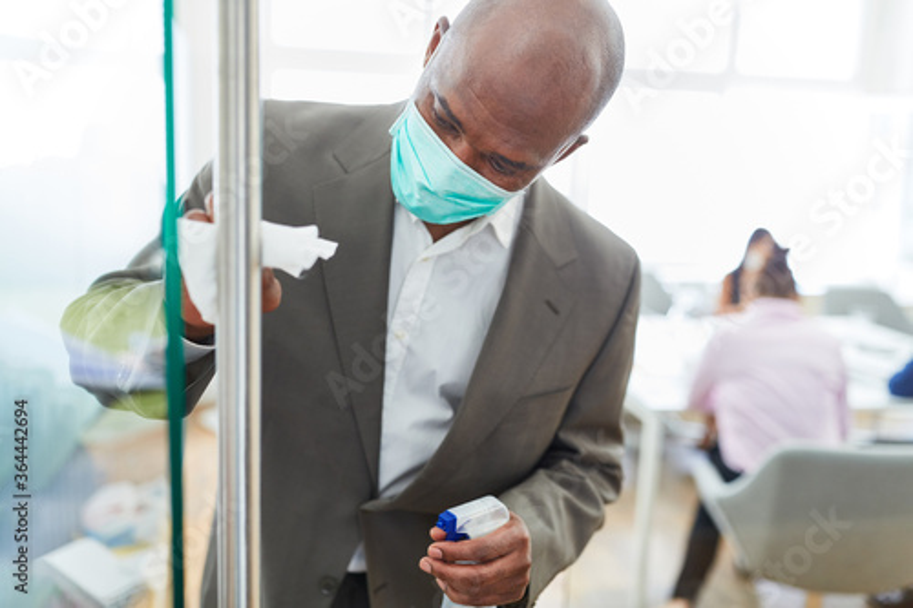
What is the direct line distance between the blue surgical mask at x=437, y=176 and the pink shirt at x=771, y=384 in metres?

2.02 m

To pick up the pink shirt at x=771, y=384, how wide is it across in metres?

0.48 m

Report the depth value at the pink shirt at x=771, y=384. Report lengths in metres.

3.06 m

